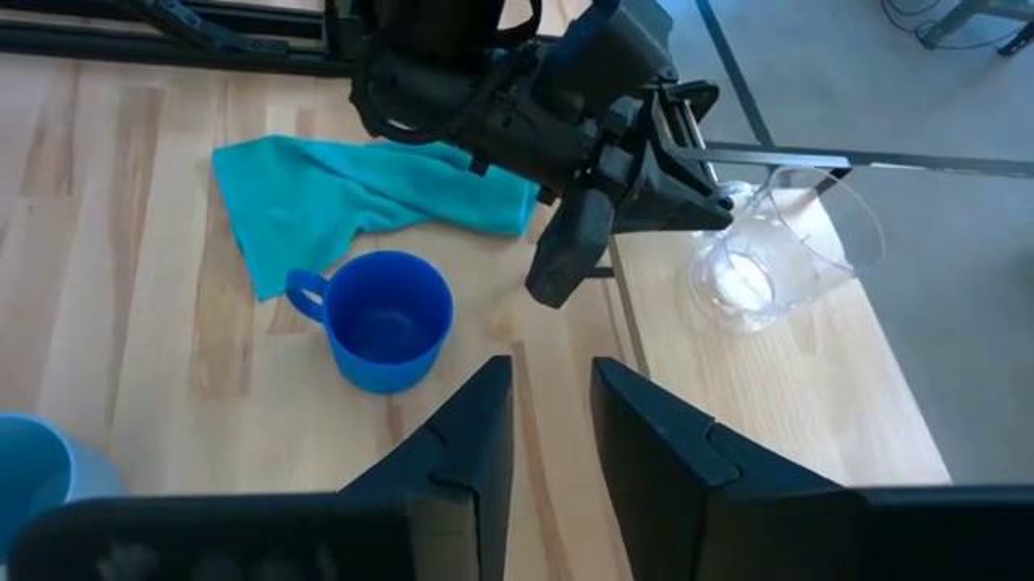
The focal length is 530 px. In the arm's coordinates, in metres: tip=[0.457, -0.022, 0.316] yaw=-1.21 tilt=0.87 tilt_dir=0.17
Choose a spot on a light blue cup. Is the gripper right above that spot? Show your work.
Light blue cup: pixel (55, 473)
Going straight down, the gripper lands at: (431, 513)
Offset right in the image ≈ -0.237 m
Offset up in the image ≈ 0.015 m
Image right, in the arm's axes = (cos(yaw), sin(yaw)) = (cos(-1.21), sin(-1.21)) = (0.353, -0.936)
Image up, in the arm's axes = (-sin(yaw), cos(yaw)) = (0.936, 0.353)
Move = offset right × image right + offset up × image up = -0.237 × (0.353, -0.936) + 0.015 × (0.936, 0.353) = (-0.070, 0.227) m
New position = tip + move = (0.457, -0.022) + (-0.070, 0.227) = (0.387, 0.205) m
Distance to move = √((-0.070)² + 0.227²) = 0.238 m
Lined up (within 0.02 m)? 0.238 ≥ 0.02, so no
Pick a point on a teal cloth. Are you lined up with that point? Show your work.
Teal cloth: pixel (314, 192)
Going straight down, the gripper lands at: (431, 513)
Offset right in the image ≈ -0.123 m
Offset up in the image ≈ 0.255 m
Image right, in the arm's axes = (cos(yaw), sin(yaw)) = (cos(-1.21), sin(-1.21)) = (0.353, -0.936)
Image up, in the arm's axes = (-sin(yaw), cos(yaw)) = (0.936, 0.353)
Move = offset right × image right + offset up × image up = -0.123 × (0.353, -0.936) + 0.255 × (0.936, 0.353) = (0.195, 0.205) m
New position = tip + move = (0.457, -0.022) + (0.195, 0.205) = (0.652, 0.183) m
Distance to move = √(0.195² + 0.205²) = 0.283 m
Lined up (within 0.02 m)? 0.283 ≥ 0.02, so no
